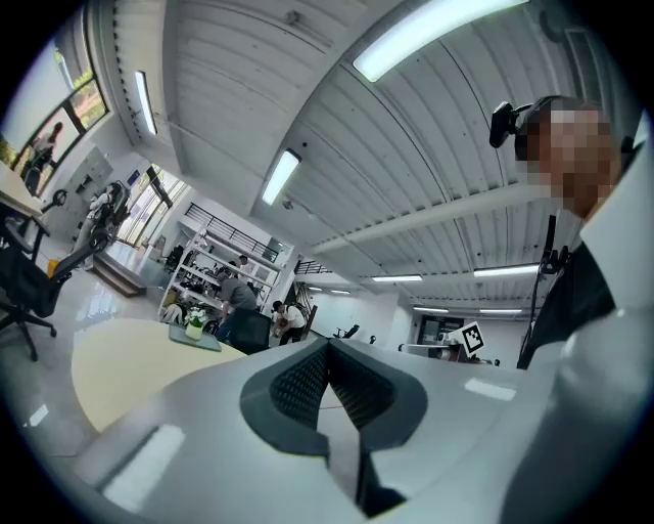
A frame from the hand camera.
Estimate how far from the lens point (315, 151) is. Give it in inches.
I'd say 64.2 in.

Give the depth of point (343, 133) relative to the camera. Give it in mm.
1317 mm or so.

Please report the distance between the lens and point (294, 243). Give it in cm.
Point (294, 243) sits about 396.7 cm away.

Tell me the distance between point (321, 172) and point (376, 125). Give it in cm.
I'd say 94.0 cm.

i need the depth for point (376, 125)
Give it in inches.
Looks like 44.6 in.

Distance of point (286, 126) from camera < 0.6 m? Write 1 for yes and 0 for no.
0

